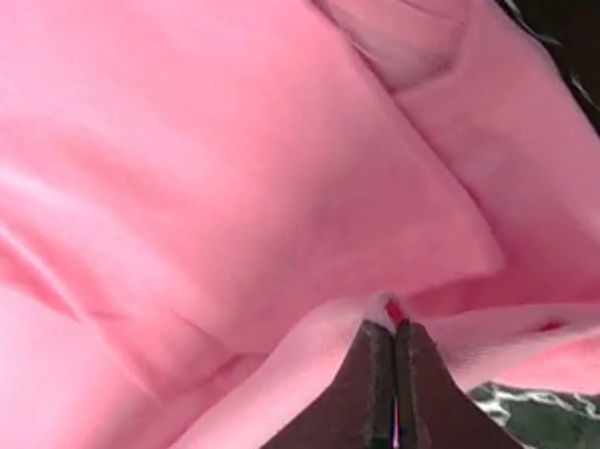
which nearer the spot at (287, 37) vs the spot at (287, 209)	the spot at (287, 37)
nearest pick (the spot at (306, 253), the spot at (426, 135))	the spot at (426, 135)
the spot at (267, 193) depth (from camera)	259mm
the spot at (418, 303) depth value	266mm
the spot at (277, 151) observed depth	247mm
